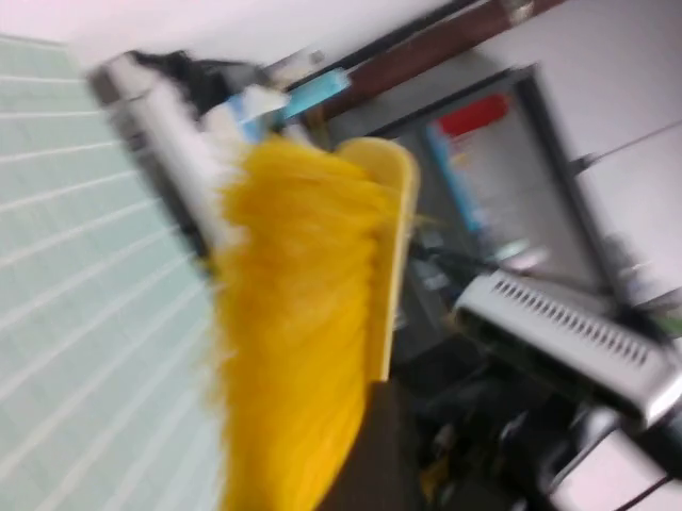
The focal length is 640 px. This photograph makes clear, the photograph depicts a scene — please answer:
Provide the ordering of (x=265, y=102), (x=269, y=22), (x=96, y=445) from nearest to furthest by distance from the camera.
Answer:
(x=96, y=445) → (x=265, y=102) → (x=269, y=22)

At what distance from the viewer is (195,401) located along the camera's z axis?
677mm

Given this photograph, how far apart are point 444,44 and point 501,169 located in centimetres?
57.8

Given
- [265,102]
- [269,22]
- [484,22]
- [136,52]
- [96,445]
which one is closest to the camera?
[96,445]

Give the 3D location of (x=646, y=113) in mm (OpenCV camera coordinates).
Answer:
(1290, -633, 2711)

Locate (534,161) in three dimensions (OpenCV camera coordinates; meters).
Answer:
(0.840, -0.441, 2.757)

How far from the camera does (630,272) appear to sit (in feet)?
9.060

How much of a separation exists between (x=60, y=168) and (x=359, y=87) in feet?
7.318

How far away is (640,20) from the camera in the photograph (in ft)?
8.693

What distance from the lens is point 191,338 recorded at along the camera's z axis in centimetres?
73.3

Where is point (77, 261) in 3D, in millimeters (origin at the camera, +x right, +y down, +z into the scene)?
(-240, -3, 599)

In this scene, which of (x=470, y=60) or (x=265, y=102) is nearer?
(x=265, y=102)

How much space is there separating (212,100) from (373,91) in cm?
166.7

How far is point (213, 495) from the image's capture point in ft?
2.059

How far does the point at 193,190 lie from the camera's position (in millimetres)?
1002

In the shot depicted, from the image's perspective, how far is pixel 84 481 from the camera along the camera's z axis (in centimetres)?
47.8

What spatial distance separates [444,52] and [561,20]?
1.646 ft

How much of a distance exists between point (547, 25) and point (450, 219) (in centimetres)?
89.6

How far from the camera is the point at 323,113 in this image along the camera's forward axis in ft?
9.231

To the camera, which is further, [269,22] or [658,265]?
[658,265]

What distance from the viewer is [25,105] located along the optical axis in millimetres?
638

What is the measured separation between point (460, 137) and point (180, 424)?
2.355m

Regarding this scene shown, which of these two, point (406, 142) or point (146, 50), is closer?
point (146, 50)
